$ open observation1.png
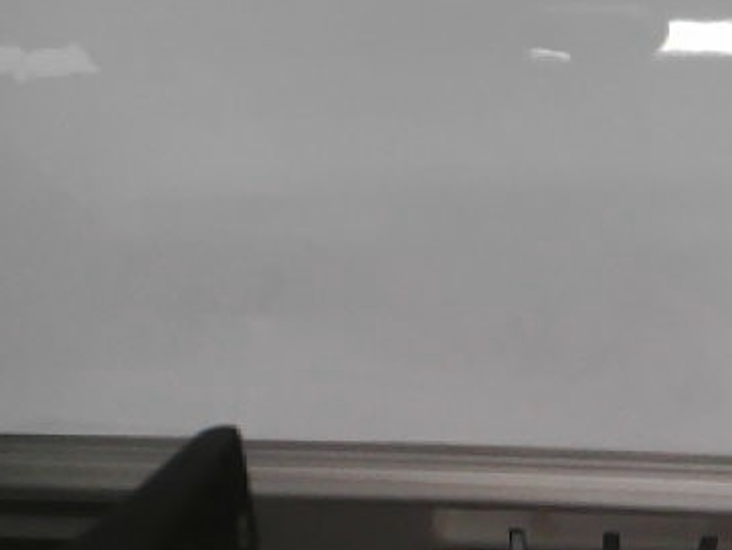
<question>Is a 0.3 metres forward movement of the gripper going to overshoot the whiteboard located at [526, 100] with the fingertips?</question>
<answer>yes</answer>
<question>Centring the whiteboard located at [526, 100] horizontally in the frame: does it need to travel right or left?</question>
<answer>left</answer>
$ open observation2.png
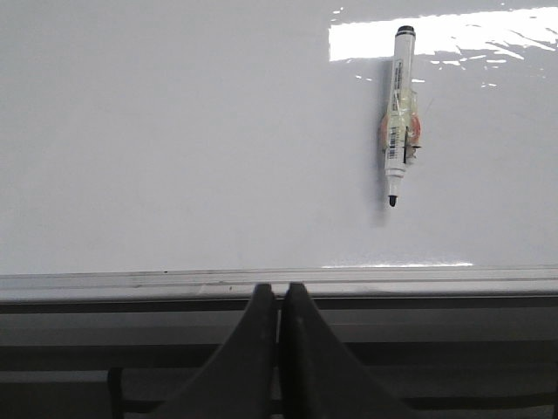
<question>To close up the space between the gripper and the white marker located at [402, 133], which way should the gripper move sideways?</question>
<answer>right</answer>
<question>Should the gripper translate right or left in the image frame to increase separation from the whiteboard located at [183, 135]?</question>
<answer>right</answer>
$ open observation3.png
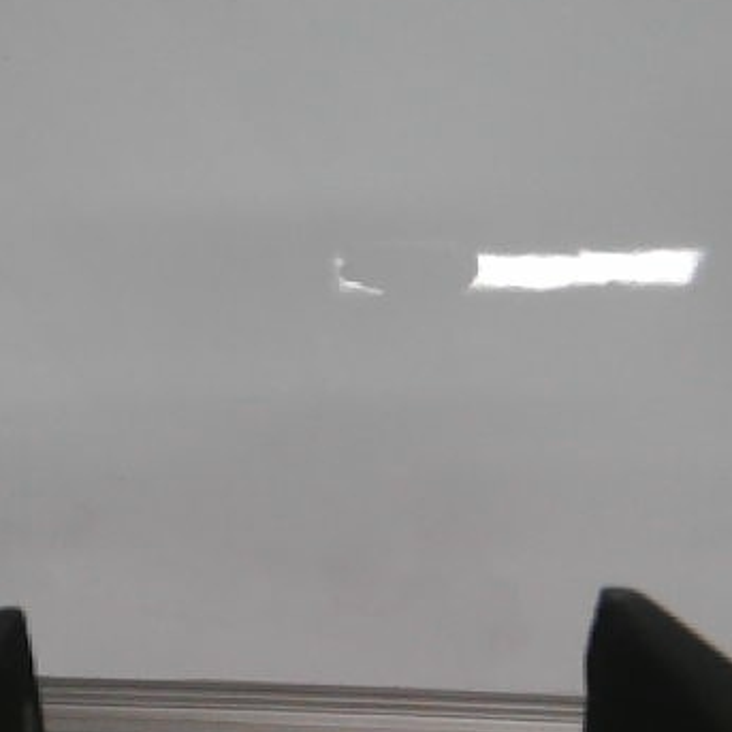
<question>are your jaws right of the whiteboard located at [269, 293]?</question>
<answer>yes</answer>
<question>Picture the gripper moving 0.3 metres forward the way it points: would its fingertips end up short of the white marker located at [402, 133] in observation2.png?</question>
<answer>no</answer>
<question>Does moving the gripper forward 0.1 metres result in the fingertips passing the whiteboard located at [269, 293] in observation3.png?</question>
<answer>no</answer>
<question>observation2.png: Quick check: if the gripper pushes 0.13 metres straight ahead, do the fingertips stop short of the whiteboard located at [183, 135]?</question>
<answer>yes</answer>
